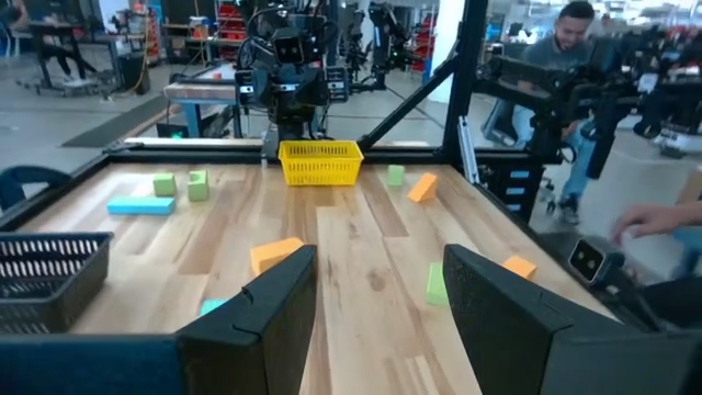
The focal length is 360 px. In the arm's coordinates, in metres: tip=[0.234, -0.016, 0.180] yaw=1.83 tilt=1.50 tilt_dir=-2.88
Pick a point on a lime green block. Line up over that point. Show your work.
Lime green block: pixel (437, 297)
Going straight down, the gripper lands: below the picture
Gap right in the picture ≈ 0.091 m
Gap up in the picture ≈ 0.221 m
Picture right, in the arm's axes = (cos(yaw), sin(yaw)) = (cos(1.83), sin(1.83)) = (-0.256, 0.967)
Picture up, in the arm's axes = (-sin(yaw), cos(yaw)) = (-0.967, -0.256)
Move = gap right · picture right + gap up · picture up = 0.091 · (-0.256, 0.967) + 0.221 · (-0.967, -0.256) = (-0.237, 0.031) m
New position = tip + move = (0.234, -0.016) + (-0.237, 0.031) = (-0.003, 0.015) m
Distance to move = √((-0.237)² + 0.031²) = 0.239 m
Lined up before the move (within 0.02 m)? 0.239 ≥ 0.02, so no
